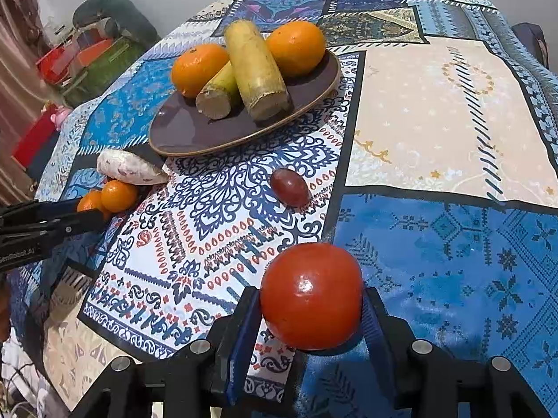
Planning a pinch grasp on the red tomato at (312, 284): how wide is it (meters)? 0.042 m
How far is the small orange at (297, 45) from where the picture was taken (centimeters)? 20.4 cm
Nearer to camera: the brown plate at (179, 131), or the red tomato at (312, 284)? the red tomato
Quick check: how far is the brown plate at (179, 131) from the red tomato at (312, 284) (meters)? 0.216 m
